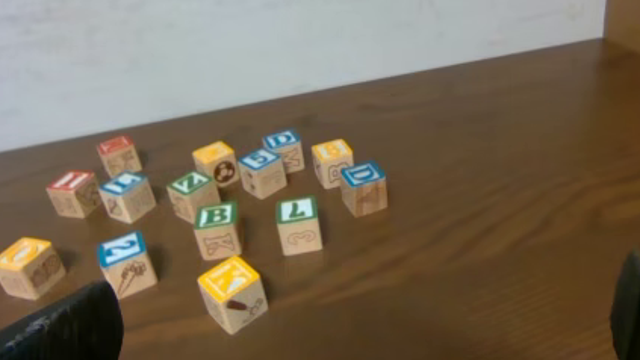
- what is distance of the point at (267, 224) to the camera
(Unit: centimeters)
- 41.1 cm
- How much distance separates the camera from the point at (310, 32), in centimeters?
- 59.4 cm
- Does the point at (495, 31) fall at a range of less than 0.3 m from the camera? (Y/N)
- N
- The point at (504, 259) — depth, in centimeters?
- 34.0 cm
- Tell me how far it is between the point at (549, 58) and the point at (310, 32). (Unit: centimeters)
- 32.9 cm
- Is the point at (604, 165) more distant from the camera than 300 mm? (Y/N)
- Y
